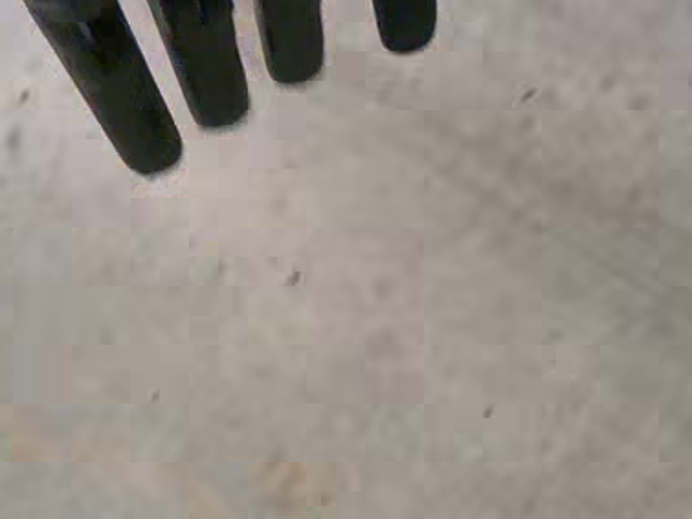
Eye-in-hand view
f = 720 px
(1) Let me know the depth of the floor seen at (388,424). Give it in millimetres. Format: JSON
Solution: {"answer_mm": 480}
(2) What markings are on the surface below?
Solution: It is mottled, with a few small dark specks scattered across it.
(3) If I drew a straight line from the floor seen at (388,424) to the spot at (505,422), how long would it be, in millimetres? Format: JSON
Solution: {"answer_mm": 79}
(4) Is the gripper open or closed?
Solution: Open, with its fingers spread apart.
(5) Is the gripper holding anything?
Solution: No, nothing visible.
